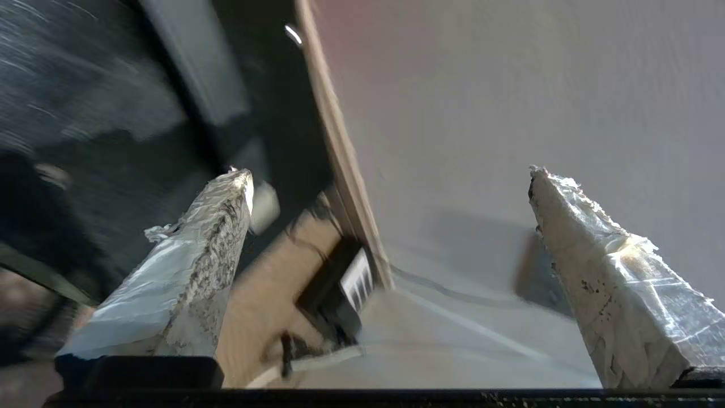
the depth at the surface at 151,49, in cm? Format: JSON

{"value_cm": 16.8}

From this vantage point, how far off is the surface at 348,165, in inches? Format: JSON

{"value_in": 20.2}

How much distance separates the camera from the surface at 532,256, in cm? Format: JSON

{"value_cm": 45.4}

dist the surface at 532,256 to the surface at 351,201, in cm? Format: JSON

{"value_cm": 27.8}

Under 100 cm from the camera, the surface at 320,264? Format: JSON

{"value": true}

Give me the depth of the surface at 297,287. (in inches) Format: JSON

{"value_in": 25.4}

